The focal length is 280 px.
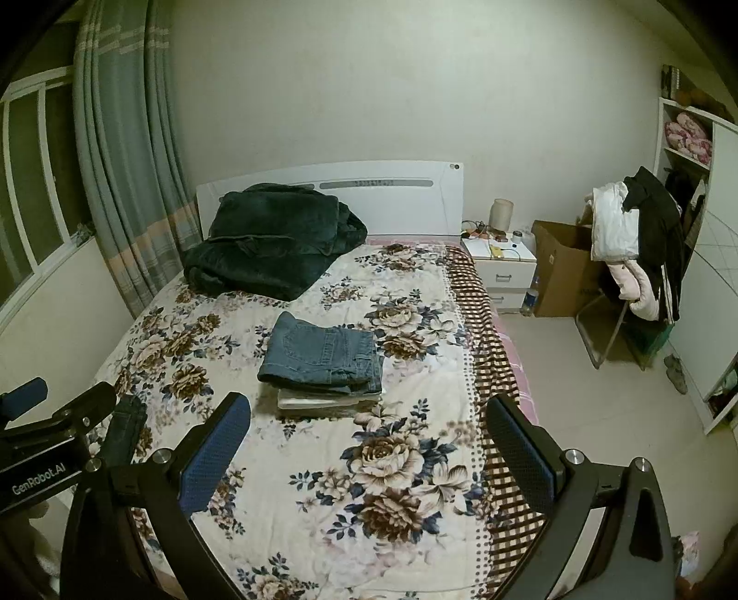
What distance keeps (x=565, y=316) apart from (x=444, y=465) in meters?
1.837

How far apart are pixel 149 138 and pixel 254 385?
5.992 ft

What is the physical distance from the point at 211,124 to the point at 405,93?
1.334m

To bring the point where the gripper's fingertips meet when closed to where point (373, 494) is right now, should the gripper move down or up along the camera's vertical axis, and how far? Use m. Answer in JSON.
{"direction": "down", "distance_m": 0.427}

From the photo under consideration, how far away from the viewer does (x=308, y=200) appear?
5.148 feet

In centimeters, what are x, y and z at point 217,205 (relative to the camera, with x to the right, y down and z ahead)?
(-108.9, -78.7, 185.0)

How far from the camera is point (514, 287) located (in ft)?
5.860

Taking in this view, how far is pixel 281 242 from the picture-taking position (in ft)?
4.623

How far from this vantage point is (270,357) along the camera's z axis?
30.81 inches

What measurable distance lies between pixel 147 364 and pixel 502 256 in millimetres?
2014

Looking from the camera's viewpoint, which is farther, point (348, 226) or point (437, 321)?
point (348, 226)

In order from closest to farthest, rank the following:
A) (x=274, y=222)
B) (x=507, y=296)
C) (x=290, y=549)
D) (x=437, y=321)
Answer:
(x=290, y=549) → (x=437, y=321) → (x=274, y=222) → (x=507, y=296)

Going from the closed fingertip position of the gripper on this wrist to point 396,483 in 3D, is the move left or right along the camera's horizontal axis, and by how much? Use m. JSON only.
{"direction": "right", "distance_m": 0.081}

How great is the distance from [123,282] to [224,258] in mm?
707

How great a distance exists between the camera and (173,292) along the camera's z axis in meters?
1.407

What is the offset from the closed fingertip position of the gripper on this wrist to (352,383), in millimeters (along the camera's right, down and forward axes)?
(-36, 161, 659)

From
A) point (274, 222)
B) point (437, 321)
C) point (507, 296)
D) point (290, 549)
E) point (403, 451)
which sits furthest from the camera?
point (507, 296)

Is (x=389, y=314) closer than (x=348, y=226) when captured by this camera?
Yes

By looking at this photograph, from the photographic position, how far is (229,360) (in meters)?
1.007

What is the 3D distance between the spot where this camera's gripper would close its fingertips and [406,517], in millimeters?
660

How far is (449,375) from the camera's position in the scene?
937 millimetres

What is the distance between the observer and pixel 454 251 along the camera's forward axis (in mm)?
1658

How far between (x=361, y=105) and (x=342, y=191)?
23.09 inches

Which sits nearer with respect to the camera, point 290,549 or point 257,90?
point 290,549

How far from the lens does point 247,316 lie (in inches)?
47.70

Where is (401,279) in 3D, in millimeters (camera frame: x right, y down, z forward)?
(177, -161, 1418)

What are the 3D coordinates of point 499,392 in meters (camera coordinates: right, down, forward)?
(0.442, 0.262, 0.857)
